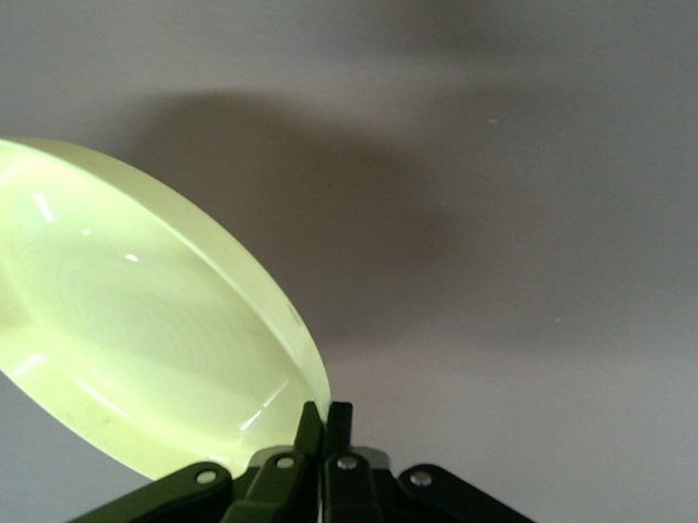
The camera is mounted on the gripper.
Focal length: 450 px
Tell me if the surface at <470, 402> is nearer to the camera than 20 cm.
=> no
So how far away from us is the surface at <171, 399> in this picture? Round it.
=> The distance between the lens and the surface at <171, 399> is 21 cm.
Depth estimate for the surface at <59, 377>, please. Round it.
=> The scene depth at the surface at <59, 377> is 21 cm.
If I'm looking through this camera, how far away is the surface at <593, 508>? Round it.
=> The camera sees the surface at <593, 508> at a depth of 38 cm.
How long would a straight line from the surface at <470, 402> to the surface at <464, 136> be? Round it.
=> The distance of the surface at <470, 402> from the surface at <464, 136> is about 20 cm.
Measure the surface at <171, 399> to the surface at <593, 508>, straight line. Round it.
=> The real-world distance between the surface at <171, 399> and the surface at <593, 508> is approximately 37 cm.
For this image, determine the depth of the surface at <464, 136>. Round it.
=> Relative to the camera, the surface at <464, 136> sits at a depth of 22 cm.
